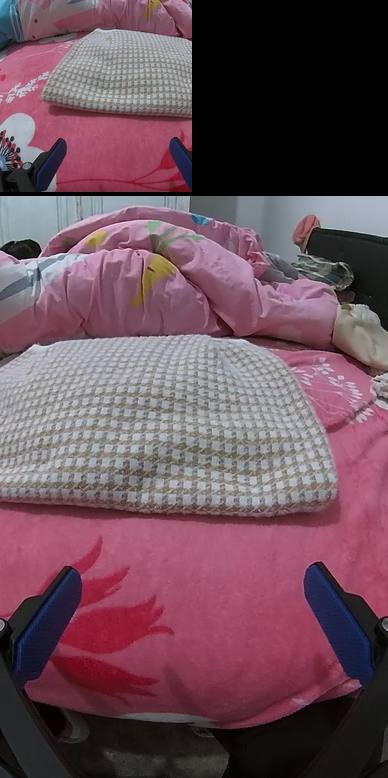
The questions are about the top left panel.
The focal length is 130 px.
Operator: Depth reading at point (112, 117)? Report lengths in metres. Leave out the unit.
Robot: 0.223
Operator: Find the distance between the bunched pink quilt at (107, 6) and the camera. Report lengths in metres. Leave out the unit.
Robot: 0.402
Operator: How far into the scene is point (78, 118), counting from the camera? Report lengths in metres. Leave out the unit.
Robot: 0.230
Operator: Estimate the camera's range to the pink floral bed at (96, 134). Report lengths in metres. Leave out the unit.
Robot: 0.206
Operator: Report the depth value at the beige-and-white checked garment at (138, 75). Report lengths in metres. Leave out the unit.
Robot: 0.236
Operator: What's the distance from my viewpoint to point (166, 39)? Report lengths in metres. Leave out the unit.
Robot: 0.301
